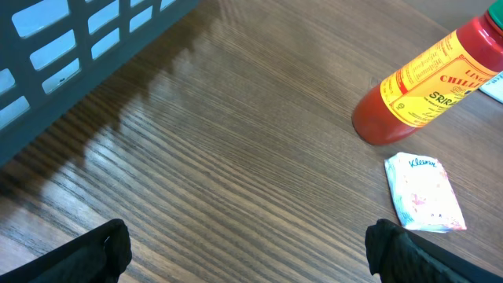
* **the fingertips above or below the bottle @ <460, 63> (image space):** below
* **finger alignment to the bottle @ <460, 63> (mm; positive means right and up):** [158, 42]
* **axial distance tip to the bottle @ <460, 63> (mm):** 128
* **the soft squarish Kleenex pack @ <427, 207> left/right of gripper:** right
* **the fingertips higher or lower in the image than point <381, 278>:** higher
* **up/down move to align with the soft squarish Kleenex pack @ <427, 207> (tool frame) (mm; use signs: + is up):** -84
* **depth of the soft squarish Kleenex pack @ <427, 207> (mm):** 233
